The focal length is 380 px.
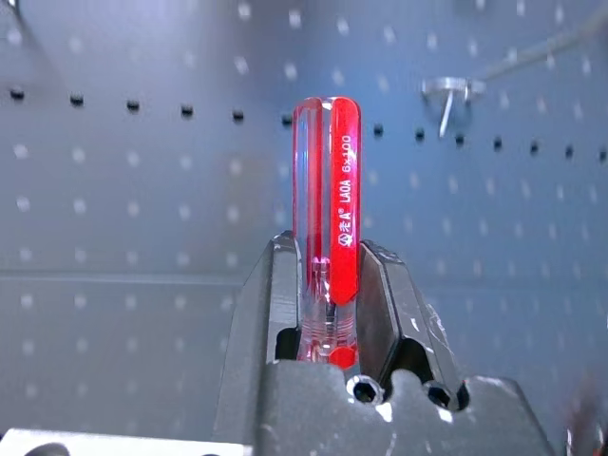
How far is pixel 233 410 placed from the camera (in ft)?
0.191

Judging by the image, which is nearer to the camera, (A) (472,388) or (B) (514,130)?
(A) (472,388)

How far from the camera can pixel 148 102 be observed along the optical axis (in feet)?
0.593

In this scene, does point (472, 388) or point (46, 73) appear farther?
point (46, 73)

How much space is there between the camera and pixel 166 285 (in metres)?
0.196

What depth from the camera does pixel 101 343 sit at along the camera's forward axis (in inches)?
7.76

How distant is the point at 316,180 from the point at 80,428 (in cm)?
19.8

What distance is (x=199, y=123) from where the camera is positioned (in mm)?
185

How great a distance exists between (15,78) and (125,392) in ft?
0.553

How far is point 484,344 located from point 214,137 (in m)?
0.198

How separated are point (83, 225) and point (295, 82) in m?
0.130

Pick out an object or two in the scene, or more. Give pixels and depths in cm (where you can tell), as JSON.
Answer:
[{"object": "bare hook", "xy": [446, 86]}, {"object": "pegboard", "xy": [142, 191], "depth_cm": 18.6}, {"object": "red-handled screwdriver", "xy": [327, 191], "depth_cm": 11.4}]

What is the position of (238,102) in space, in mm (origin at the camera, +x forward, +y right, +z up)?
(186, -31, 65)

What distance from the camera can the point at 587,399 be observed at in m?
0.241

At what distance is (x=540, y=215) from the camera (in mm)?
216

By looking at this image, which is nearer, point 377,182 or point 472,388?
point 472,388

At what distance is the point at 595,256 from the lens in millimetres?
226

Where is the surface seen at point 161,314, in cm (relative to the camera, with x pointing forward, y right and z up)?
(19.8, -7.4, -4.4)
